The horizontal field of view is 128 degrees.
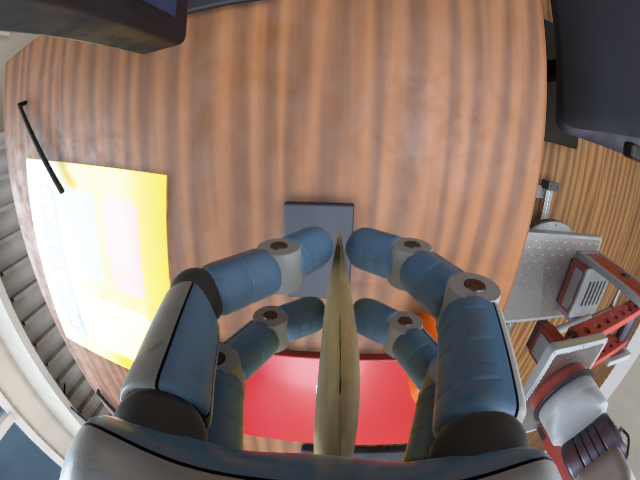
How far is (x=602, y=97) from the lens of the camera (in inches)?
11.76

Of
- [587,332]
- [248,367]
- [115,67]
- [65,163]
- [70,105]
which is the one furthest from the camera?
[587,332]

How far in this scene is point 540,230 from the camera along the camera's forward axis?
842mm

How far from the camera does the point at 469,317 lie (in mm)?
62

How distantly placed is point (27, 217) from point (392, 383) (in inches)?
34.78

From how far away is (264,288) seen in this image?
0.093m

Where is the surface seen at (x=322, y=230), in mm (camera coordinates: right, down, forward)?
(1, -4, 120)

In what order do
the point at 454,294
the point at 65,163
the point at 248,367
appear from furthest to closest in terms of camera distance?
1. the point at 65,163
2. the point at 248,367
3. the point at 454,294

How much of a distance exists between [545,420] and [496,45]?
69.7 cm

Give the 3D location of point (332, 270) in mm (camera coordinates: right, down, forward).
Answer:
(5, 13, 118)

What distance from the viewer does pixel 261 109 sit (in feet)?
1.070

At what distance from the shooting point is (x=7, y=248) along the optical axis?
0.715 m

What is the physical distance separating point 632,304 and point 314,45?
119.5 cm

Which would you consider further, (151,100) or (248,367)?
(151,100)

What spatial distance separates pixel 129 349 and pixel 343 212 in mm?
570

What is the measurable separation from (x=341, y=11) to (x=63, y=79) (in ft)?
1.603

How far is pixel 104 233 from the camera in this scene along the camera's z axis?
16.07 inches

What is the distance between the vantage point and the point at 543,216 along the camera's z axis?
1.027 m

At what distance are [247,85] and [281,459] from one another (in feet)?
1.220

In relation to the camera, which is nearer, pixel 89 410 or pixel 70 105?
pixel 70 105

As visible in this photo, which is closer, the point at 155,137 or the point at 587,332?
the point at 155,137

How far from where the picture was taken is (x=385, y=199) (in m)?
0.359

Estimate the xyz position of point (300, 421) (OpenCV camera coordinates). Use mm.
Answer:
(-42, 393, 532)
